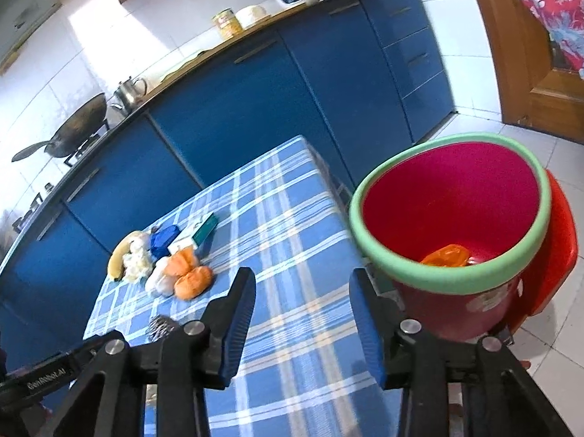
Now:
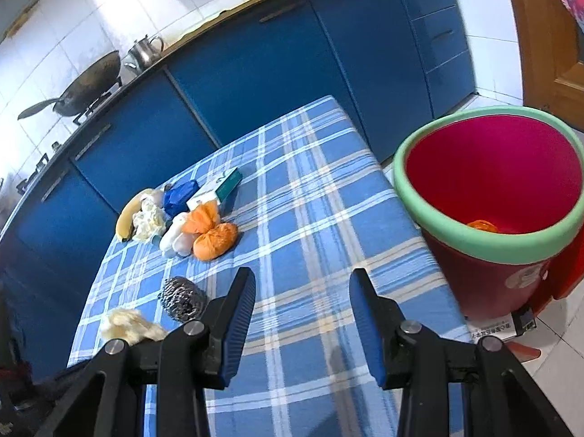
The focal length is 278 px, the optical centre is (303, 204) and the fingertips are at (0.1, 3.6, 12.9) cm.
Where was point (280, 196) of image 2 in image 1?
[249, 239]
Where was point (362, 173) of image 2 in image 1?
[320, 216]
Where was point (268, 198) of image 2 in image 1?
[239, 242]
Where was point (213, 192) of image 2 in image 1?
[190, 237]
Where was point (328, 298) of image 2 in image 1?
[285, 333]
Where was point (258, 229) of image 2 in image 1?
[230, 271]
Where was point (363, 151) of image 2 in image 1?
[323, 193]
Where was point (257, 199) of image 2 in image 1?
[230, 243]
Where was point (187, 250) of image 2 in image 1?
[169, 291]
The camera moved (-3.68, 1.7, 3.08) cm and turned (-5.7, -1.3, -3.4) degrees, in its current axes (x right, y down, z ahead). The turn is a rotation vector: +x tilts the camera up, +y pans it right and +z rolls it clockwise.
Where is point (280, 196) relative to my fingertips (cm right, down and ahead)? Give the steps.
Same point in image 1: (249, 239)
Lens distortion: small
Corrected for the turn = (249, 239) rotated by (5.7, 1.3, 3.4) degrees = (255, 208)
Parallax in x = 255 - 280 = -25 px
Pixels from centre = 255 - 303 = -48 px
Depth = (focal length * move right - pixels from centre * move ahead) / parallax = (278 * (-3.68) - (-48) * 3.08) / (-25) = (-1023.04 - (-147.84)) / (-25) = -875.2 / (-25) = 35.0 cm
Right of the camera = (x - centre x) * depth / focal length = (280 - 303) * 35.0 / 278 = -2.9 cm
Down from the camera = (y - centre y) * depth / focal length = (196 - 204) * 35.0 / 278 = -1.0 cm
Offset = (right, down, depth) - fingertips = (-2.9, -1.0, 35.0) - (0.1, 3.6, 12.9) = (-3.0, -4.6, 22.1) cm
Between the fingers? no
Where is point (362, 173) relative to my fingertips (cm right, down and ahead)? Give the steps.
Same point in image 1: (320, 216)
Lens distortion: small
Corrected for the turn = (320, 216) rotated by (5.7, 1.3, 3.4) degrees = (326, 190)
Parallax in x = 326 - 362 = -36 px
Pixels from centre = 326 - 303 = 23 px
Depth = (focal length * move right - pixels from centre * move ahead) / parallax = (278 * (-3.68) - 23 * 3.08) / (-36) = (-1023.04 - 70.84) / (-36) = -1093.88 / (-36) = 30.4 cm
Right of the camera = (x - centre x) * depth / focal length = (362 - 303) * 30.4 / 278 = 6.5 cm
Down from the camera = (y - centre y) * depth / focal length = (173 - 204) * 30.4 / 278 = -3.4 cm
Offset = (right, down, depth) - fingertips = (6.5, -3.4, 30.4) - (0.1, 3.6, 12.9) = (6.4, -7.0, 17.5) cm
Between the fingers? no
